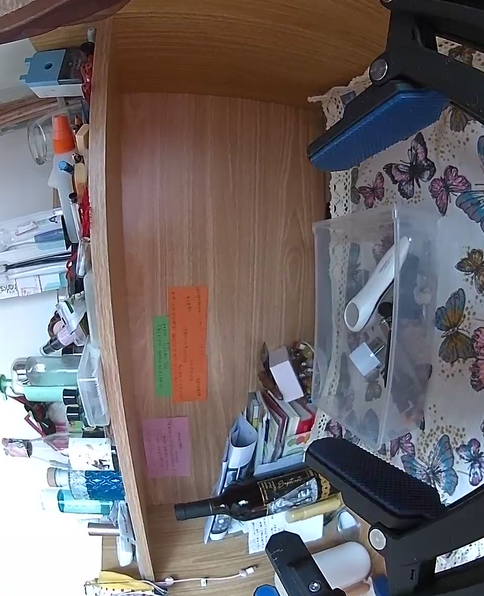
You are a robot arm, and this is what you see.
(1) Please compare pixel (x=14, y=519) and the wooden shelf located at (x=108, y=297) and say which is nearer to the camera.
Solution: The wooden shelf located at (x=108, y=297)
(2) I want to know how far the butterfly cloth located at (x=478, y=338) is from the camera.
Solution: 0.247 m
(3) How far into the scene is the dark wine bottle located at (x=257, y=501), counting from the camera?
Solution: 0.395 m
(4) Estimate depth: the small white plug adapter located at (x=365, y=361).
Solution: 0.375 m
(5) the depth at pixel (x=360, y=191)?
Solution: 0.415 m
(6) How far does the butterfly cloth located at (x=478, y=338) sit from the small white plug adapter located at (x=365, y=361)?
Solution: 0.155 m
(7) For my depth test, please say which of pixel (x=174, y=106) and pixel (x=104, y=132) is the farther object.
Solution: Pixel (x=174, y=106)
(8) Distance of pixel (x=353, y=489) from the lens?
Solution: 0.075 m
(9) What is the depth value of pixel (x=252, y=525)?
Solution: 0.450 m
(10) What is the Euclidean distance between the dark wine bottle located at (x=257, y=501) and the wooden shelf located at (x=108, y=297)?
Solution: 0.355 m
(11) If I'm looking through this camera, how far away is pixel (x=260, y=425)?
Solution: 0.484 m
